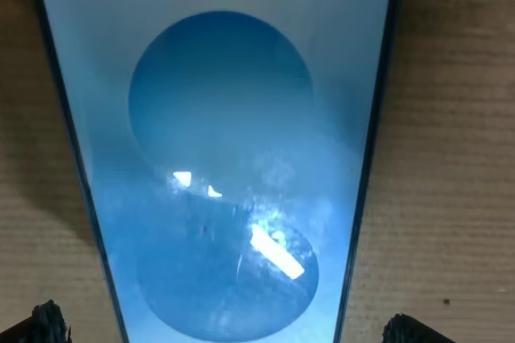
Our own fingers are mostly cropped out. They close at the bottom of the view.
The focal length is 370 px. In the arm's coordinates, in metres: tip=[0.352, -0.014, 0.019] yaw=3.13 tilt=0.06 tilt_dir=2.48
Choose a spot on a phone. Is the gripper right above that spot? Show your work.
Phone: pixel (220, 89)
Going straight down, the gripper lands at: (218, 279)
Gap right in the picture ≈ -0.001 m
Gap up in the picture ≈ 0.057 m
Picture right, in the arm's axes = (cos(yaw), sin(yaw)) = (cos(3.13), sin(3.13)) = (-1.000, 0.012)
Picture up, in the arm's axes = (-sin(yaw), cos(yaw)) = (-0.012, -1.000)
Move = gap right · picture right + gap up · picture up = -0.001 · (-1.000, 0.012) + 0.057 · (-0.012, -1.000) = (0.000, -0.057) m
Goal = tip + move = (0.352, -0.014) + (0.000, -0.057) = (0.352, -0.071) m
Length of the move = √(0.000² + (-0.057)²) = 0.057 m
Lined up (within 0.02 m)? 0.057 ≥ 0.02, so no
